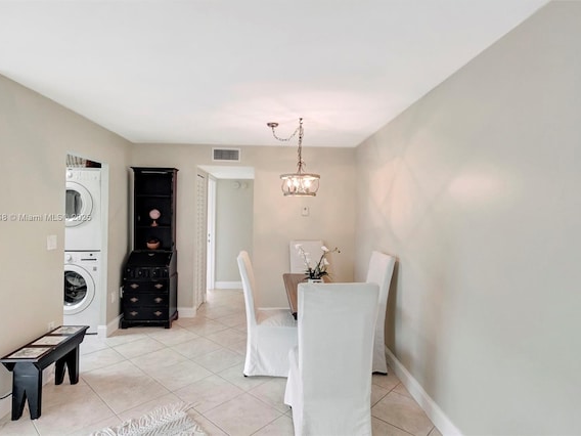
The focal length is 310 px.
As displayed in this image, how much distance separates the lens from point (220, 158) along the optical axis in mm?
4431

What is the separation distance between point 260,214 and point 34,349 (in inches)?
111

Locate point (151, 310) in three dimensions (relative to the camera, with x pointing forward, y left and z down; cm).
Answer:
(399, 179, 119)

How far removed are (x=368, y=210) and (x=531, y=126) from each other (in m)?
2.45

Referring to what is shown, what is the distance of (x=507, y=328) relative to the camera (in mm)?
1629

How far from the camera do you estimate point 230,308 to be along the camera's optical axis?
4959 mm

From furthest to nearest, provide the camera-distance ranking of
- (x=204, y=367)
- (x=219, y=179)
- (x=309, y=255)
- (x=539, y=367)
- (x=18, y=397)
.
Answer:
1. (x=219, y=179)
2. (x=309, y=255)
3. (x=204, y=367)
4. (x=18, y=397)
5. (x=539, y=367)

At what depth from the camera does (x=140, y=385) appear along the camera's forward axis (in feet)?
8.85

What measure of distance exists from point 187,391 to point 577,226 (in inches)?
111

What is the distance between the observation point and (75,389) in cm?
261

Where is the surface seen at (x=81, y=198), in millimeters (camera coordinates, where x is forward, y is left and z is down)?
(3674, 2487, -236)

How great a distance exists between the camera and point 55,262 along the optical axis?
2791 mm

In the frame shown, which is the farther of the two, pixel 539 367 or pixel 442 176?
pixel 442 176

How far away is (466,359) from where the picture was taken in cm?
196

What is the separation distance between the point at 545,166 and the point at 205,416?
2600 mm

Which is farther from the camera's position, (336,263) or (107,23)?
(336,263)

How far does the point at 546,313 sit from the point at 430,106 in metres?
1.66

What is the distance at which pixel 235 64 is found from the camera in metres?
2.01

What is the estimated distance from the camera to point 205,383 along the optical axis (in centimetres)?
274

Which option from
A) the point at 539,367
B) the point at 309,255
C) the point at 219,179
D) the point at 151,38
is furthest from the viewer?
the point at 219,179

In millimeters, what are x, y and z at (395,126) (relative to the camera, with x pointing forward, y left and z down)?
(3095, -1037, -906)

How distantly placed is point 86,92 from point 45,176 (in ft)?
2.66

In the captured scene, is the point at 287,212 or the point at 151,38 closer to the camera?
the point at 151,38
